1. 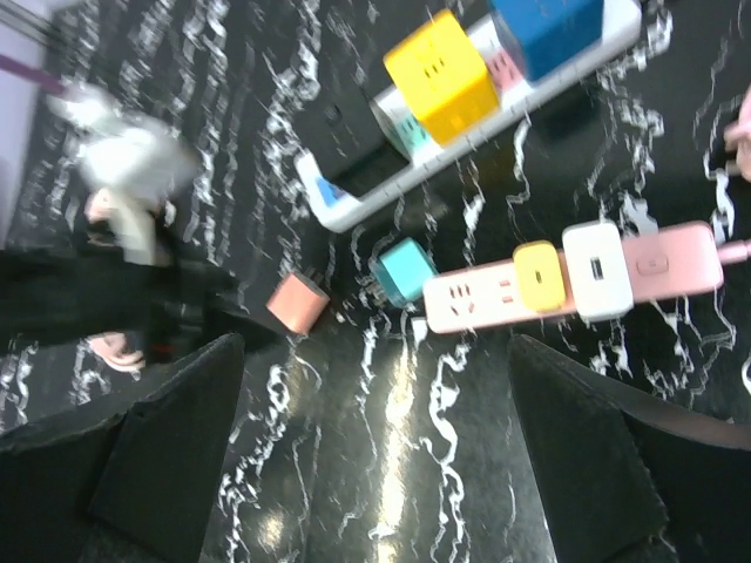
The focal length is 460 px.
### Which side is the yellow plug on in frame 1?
right

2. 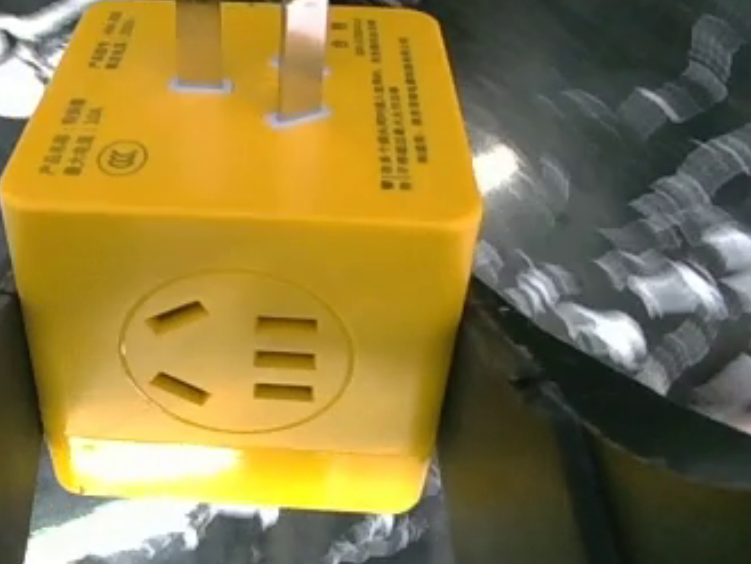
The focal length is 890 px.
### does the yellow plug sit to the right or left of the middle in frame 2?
left

